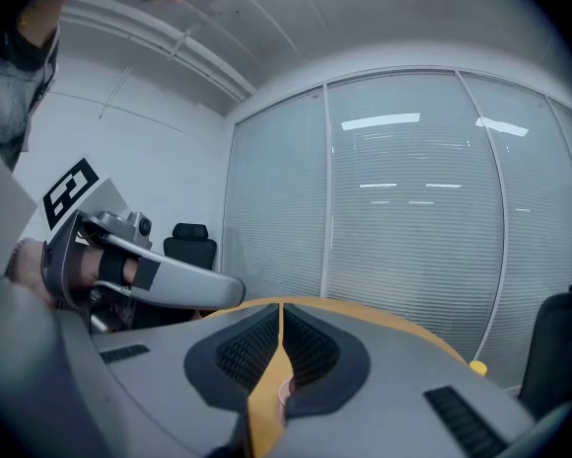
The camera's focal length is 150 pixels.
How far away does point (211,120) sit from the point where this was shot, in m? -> 1.46 m
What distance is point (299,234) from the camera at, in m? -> 1.03 m
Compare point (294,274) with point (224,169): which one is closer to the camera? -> point (294,274)
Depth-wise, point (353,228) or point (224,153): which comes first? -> point (353,228)
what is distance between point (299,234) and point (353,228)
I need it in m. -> 0.36 m
